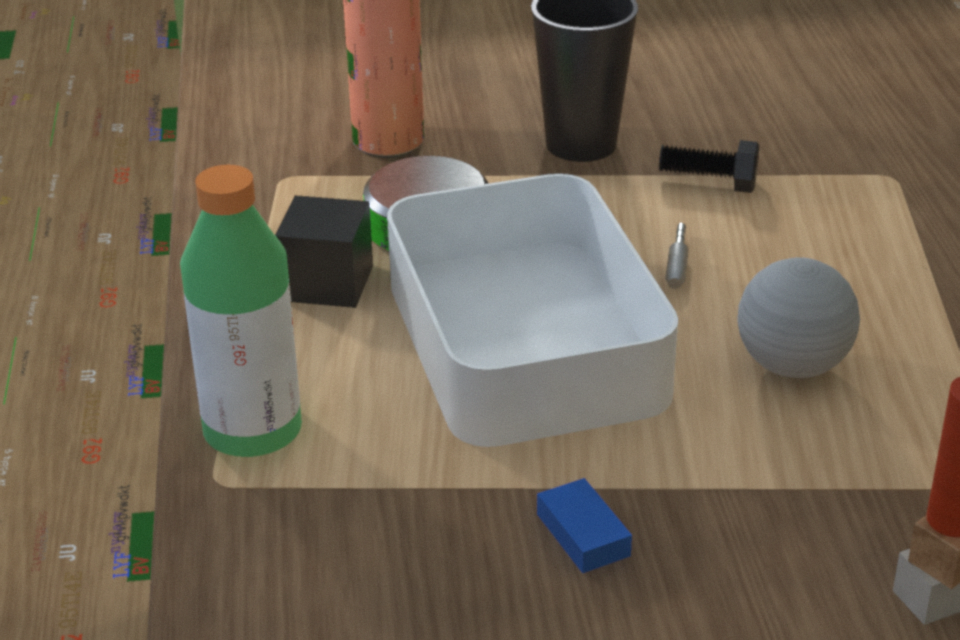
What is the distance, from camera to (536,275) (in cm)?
110.9

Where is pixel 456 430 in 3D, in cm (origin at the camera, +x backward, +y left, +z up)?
(-97.6, 1.3, -6.3)

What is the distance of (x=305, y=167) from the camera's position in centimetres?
123.4

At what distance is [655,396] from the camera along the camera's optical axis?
0.98 metres

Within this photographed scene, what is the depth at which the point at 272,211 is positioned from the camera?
118.3 cm

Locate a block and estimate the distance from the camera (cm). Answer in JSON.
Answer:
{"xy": [327, 249], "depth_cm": 106.4}

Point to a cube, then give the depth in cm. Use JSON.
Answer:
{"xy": [935, 554], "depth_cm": 83.5}

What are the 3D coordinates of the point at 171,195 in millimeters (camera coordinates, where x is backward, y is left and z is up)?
(-2580, 466, 188)

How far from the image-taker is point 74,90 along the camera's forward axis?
286.4 cm

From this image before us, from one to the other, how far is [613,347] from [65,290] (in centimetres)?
156.3

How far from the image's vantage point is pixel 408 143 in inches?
48.73

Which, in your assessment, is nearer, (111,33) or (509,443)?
(509,443)

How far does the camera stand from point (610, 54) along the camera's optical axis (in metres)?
1.18

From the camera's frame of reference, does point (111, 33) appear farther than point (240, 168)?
Yes

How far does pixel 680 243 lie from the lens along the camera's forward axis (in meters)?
1.12

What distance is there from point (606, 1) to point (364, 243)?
0.27 meters

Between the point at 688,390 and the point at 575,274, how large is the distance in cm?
13.5

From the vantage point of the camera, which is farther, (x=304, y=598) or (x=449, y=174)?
(x=449, y=174)

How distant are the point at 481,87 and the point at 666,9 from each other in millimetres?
209
